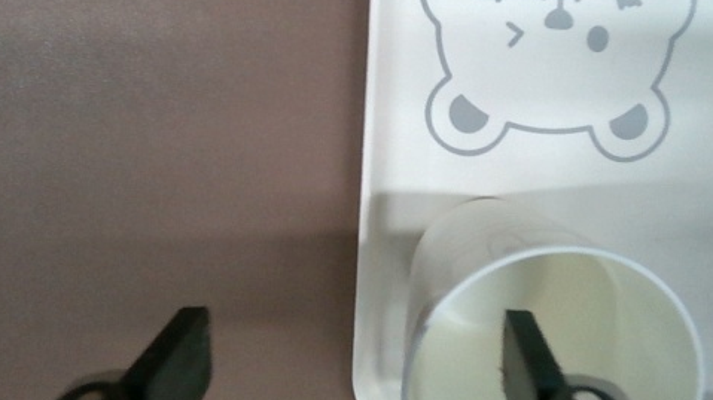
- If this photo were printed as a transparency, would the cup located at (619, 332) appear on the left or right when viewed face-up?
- right
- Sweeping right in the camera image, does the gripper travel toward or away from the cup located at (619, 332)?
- toward
